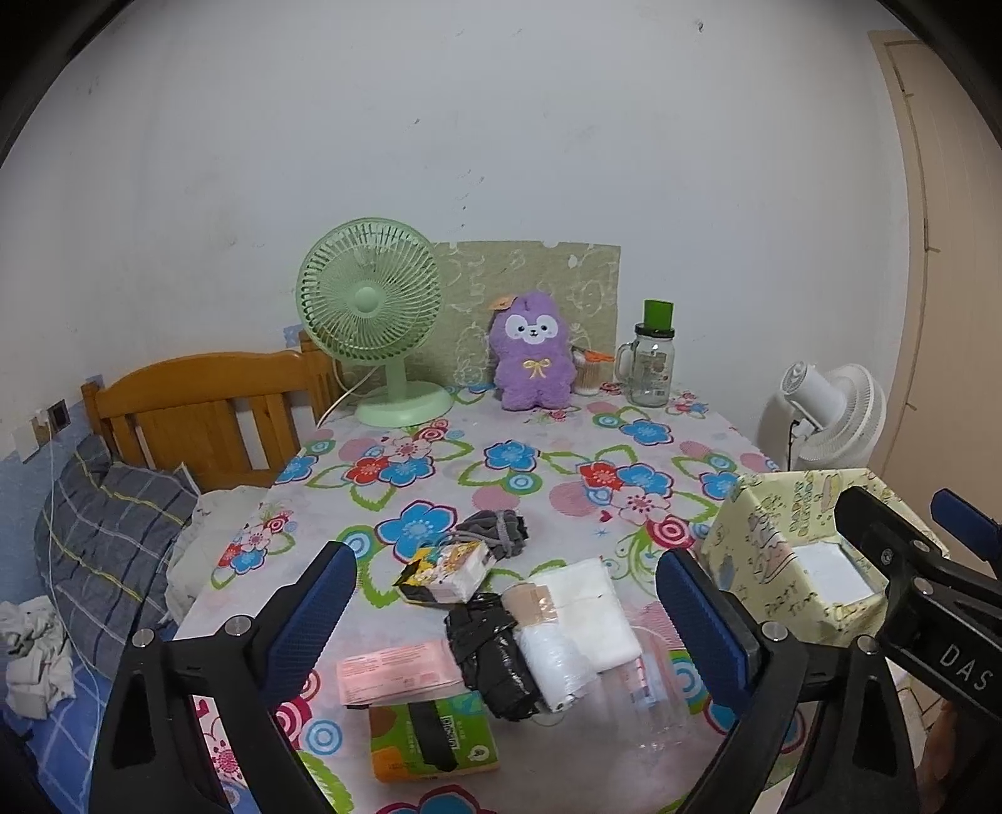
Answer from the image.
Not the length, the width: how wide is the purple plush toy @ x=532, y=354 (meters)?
0.135 m

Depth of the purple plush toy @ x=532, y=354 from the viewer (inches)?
24.6 in

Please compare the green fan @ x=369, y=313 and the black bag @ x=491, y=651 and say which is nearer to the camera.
The black bag

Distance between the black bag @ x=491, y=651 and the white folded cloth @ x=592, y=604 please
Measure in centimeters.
7.6 cm

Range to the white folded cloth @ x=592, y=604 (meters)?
0.245 m

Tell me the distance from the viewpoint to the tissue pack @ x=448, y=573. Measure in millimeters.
266 mm

